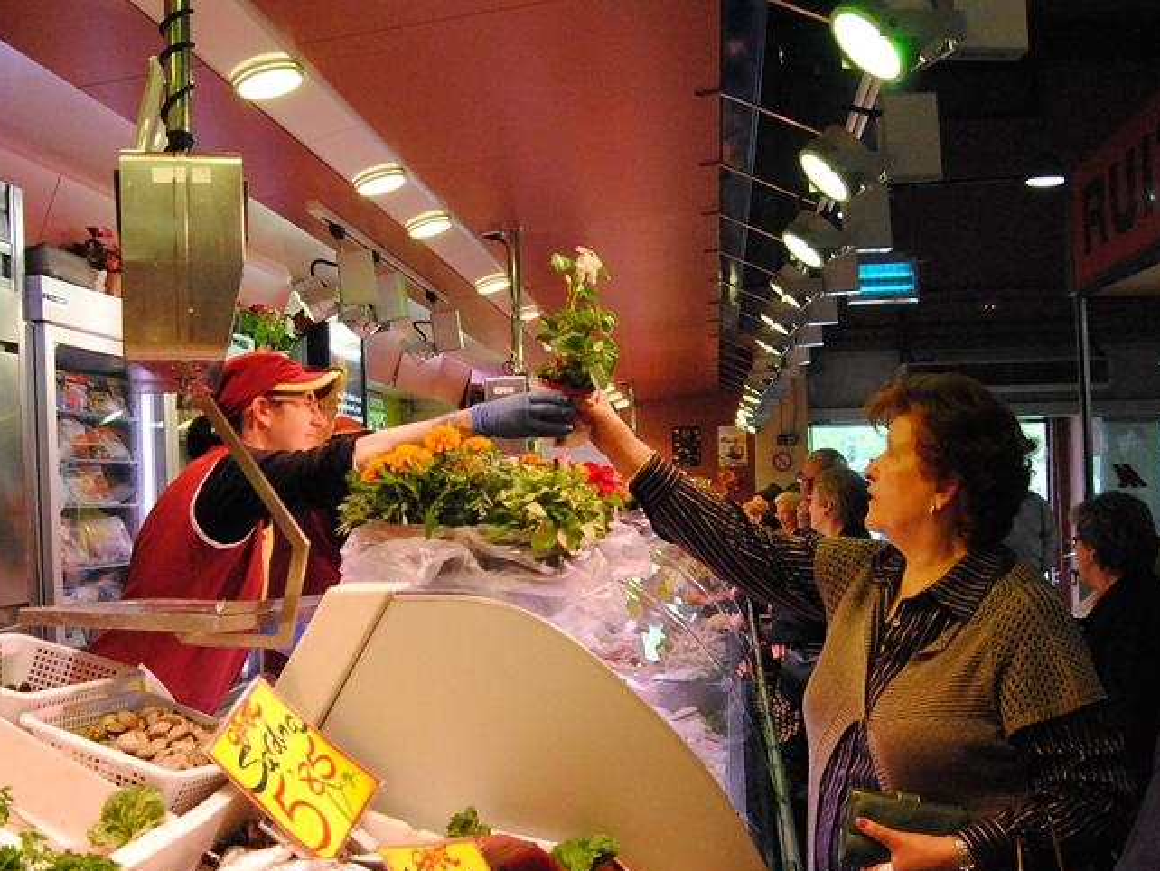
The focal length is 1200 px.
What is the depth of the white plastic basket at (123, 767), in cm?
200.8
